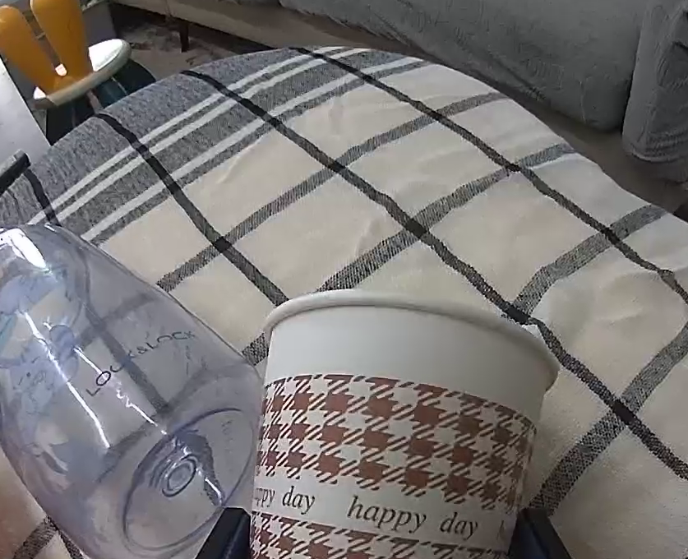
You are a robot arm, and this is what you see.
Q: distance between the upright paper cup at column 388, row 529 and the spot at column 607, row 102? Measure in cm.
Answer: 58.5 centimetres.
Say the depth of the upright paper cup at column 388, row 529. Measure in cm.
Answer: 8.0 centimetres.
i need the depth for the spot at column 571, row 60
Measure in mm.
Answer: 514 millimetres.
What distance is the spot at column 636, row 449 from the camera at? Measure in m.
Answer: 0.134 metres.
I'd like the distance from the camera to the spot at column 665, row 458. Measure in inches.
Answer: 5.1 inches.
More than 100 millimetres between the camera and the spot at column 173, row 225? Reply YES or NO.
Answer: YES.
